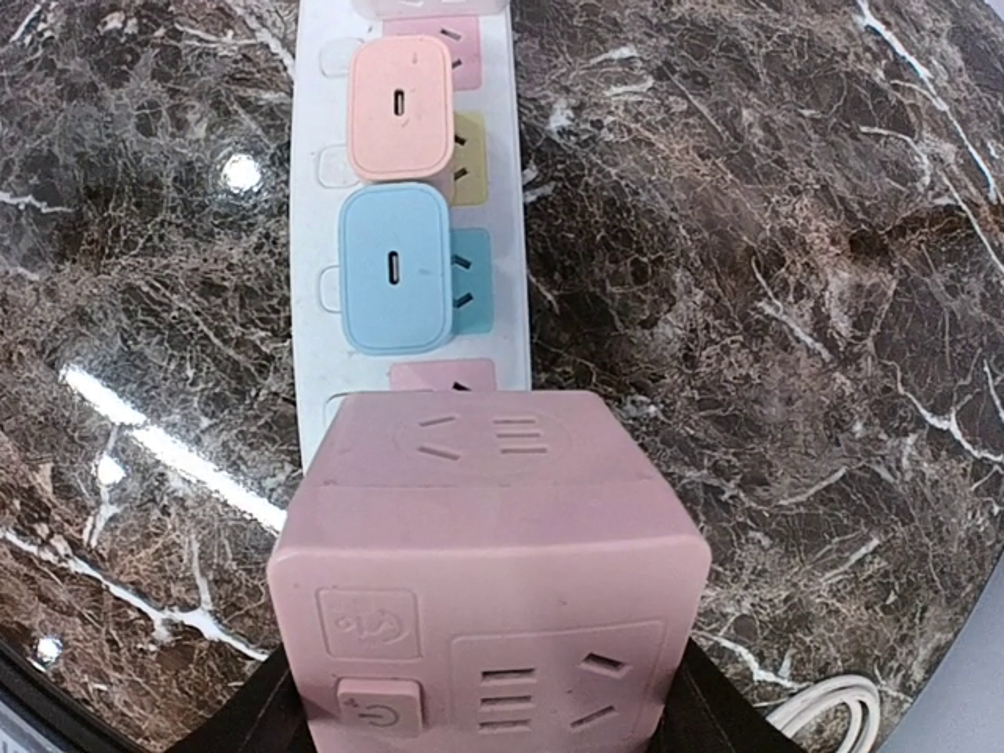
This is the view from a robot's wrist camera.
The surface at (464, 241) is 3.1 cm above the table.
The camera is 20.2 cm above the table.
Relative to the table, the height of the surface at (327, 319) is 3.0 cm.
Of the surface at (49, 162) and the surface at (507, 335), the surface at (49, 162) is lower.
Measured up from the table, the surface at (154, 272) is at 0.0 cm.
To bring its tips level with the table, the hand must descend 11.3 cm.
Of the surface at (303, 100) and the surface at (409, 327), the surface at (409, 327) is higher.
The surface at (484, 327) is 3.0 cm above the table.
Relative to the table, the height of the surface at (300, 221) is 3.0 cm.
